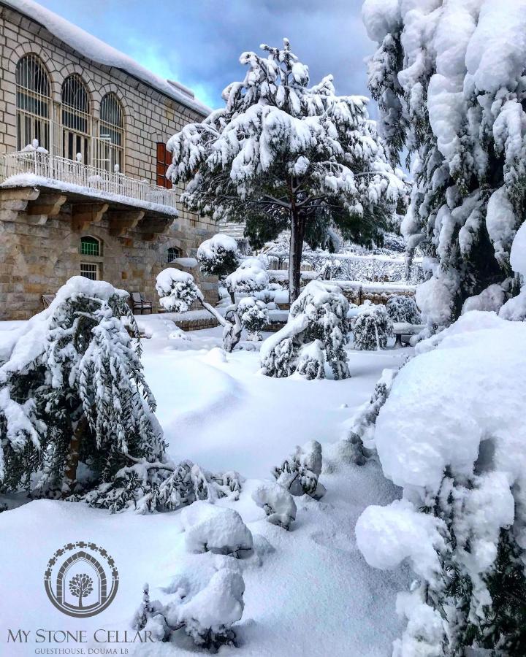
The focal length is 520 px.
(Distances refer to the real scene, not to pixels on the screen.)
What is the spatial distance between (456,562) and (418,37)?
3721mm

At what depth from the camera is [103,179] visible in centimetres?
1275

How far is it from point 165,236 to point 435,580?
15.5 meters

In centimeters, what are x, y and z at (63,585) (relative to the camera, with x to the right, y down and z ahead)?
(-91, 117, 237)

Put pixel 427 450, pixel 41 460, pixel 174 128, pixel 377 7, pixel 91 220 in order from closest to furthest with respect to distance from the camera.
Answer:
pixel 427 450 < pixel 41 460 < pixel 377 7 < pixel 91 220 < pixel 174 128

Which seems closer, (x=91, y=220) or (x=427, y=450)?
(x=427, y=450)

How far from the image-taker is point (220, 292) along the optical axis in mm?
19812

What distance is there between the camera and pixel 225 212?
13555 millimetres

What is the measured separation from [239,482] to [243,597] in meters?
1.25

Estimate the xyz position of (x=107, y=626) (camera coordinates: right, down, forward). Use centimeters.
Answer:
(-64, 123, 214)

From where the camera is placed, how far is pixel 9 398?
301cm

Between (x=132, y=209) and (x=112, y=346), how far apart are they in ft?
36.2

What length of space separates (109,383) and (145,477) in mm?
653

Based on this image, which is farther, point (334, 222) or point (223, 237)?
point (334, 222)

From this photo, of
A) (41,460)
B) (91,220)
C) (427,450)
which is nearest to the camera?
(427,450)

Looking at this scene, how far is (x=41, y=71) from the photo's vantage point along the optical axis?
1238cm

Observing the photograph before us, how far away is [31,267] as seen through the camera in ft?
39.0

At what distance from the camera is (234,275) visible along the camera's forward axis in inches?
431

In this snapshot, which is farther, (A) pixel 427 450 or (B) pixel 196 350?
(B) pixel 196 350

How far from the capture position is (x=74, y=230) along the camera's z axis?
42.4ft

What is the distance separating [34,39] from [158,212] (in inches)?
191

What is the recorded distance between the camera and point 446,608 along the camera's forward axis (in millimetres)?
1736

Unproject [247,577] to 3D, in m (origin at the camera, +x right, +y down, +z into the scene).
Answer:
(-0.08, 1.22, 2.55)
